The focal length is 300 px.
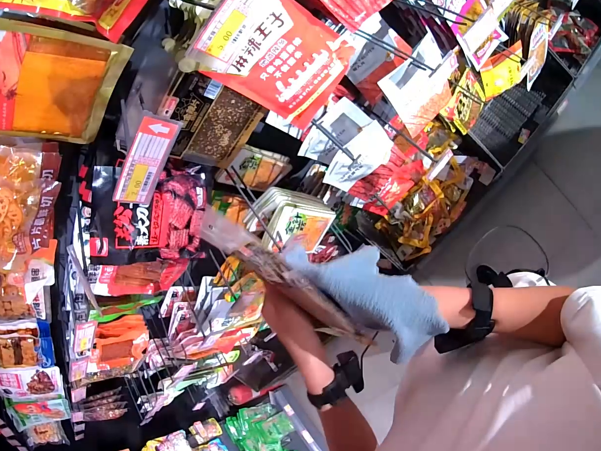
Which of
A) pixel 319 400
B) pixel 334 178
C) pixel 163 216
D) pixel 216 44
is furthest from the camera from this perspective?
pixel 334 178

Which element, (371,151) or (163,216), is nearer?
(163,216)

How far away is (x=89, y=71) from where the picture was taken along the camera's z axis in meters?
0.259

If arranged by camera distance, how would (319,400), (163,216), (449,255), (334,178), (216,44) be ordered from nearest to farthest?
1. (216,44)
2. (319,400)
3. (163,216)
4. (334,178)
5. (449,255)

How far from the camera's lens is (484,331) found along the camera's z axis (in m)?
0.282

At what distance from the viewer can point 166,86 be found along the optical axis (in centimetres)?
46.2

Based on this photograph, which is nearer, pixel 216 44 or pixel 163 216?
pixel 216 44

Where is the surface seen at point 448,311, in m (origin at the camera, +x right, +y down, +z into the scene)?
(0.155, 0.088, 0.280)

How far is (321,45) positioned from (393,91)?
18.3 cm

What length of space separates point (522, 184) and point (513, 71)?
54.9cm

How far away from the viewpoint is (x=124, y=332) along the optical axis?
715 mm

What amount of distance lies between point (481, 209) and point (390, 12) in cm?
87.6

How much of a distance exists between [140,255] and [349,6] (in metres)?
0.559

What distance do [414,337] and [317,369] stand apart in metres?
0.165

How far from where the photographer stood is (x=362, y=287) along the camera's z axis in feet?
0.937

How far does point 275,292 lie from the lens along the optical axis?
1.419 feet

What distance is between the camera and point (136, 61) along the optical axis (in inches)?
17.00

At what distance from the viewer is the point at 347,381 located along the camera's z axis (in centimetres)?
42.0

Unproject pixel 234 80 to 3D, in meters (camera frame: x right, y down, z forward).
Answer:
(-0.095, -0.210, 0.396)

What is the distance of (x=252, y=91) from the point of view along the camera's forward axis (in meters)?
0.421

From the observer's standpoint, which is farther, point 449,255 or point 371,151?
point 449,255

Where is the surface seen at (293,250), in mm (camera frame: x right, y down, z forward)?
(-9, 33, 395)

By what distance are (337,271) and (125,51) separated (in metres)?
0.351
